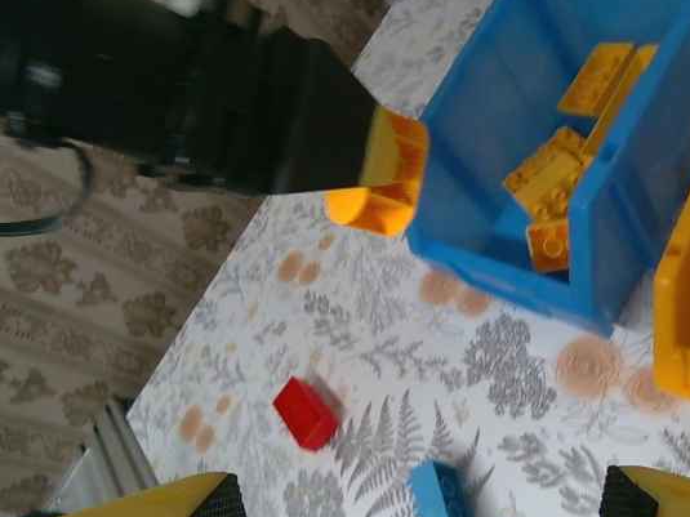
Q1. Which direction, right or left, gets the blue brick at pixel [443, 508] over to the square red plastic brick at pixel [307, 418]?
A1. Left.

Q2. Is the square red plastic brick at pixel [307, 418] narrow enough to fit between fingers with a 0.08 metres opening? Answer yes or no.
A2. Yes.

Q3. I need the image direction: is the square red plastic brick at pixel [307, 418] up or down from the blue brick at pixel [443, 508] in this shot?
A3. Up.

